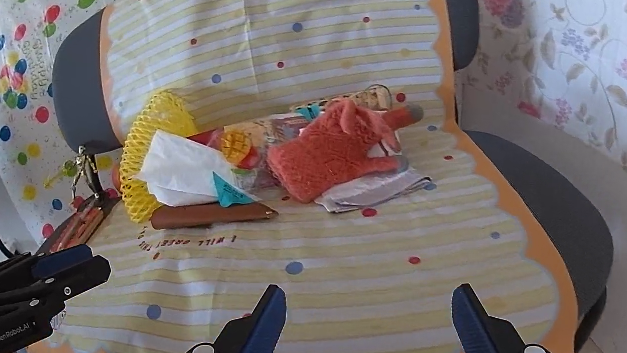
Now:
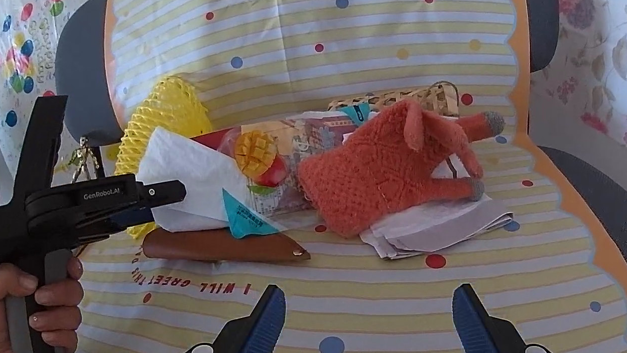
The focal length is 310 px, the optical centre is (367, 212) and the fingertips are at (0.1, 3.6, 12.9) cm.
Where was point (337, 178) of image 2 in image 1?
[295, 158]
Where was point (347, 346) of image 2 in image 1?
[305, 266]
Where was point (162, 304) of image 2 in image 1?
[169, 257]
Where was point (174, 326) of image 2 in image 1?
[178, 270]
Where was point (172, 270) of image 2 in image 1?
[175, 235]
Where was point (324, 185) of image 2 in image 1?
[285, 162]
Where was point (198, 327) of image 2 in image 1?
[198, 266]
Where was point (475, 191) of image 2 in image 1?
[400, 164]
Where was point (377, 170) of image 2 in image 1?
[324, 152]
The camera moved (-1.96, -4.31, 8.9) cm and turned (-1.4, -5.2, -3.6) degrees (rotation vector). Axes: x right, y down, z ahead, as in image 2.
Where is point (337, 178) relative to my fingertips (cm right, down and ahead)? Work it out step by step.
Same point in image 1: (295, 158)
Lens distortion: too large to triangulate
Depth by eye ≈ 23.5 cm
Right of the camera = (x - centre x) * depth / focal length = (337 - 367) * 23.5 / 310 = -2.3 cm
Down from the camera = (y - centre y) * depth / focal length = (178 - 212) * 23.5 / 310 = -2.6 cm
From the fingertips = (right, down, depth) - fingertips = (-2.3, -2.6, 23.5) - (0.1, 3.6, 12.9) = (-2.4, -6.2, 10.6) cm
Between the fingers? no
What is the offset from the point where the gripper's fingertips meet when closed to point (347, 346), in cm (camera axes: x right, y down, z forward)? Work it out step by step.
Same point in image 1: (305, 266)
Lens distortion: too large to triangulate
Depth by eye ≈ 17.2 cm
Right of the camera ≈ -1.2 cm
Down from the camera ≈ 7.9 cm
From the fingertips = (right, down, depth) - fingertips = (-1.2, 7.9, 17.2) - (0.1, 3.6, 12.9) = (-1.3, 4.3, 4.3) cm
Between the fingers? no
